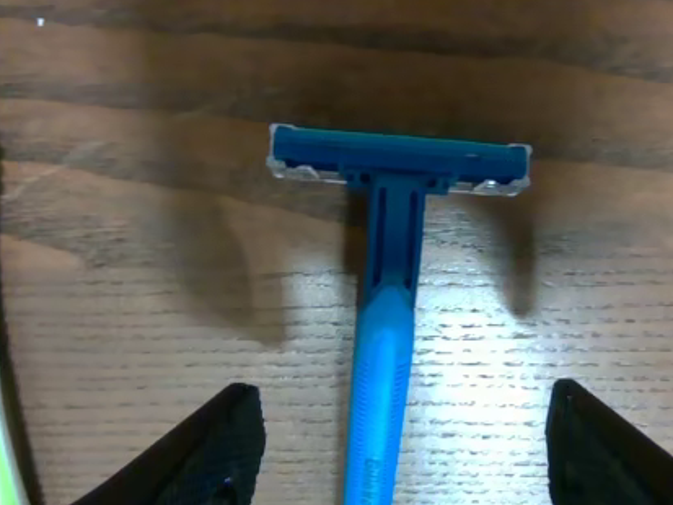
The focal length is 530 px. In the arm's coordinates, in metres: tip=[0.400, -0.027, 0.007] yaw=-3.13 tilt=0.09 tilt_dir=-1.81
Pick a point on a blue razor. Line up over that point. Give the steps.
Blue razor: pixel (387, 320)
Where the gripper would land: (385, 408)
Error right in the image: about 0.000 m
Error up in the image: about 0.019 m
Image right, in the arm's axes = (cos(yaw), sin(yaw)) = (cos(-3.13), sin(-3.13)) = (-1.000, -0.012)
Image up, in the arm's axes = (-sin(yaw), cos(yaw)) = (0.012, -1.000)
Move = error right * image right + error up * image up = 0.000 * (-1.000, -0.012) + 0.019 * (0.012, -1.000) = (0.000, -0.019) m
New position = tip + move = (0.400, -0.027) + (0.000, -0.019) = (0.400, -0.046) m
Distance to move = sqrt(0.000^2 + (-0.019)^2) = 0.019 m
Already lined up (within 0.02 m)? 0.019 < 0.02, so yes
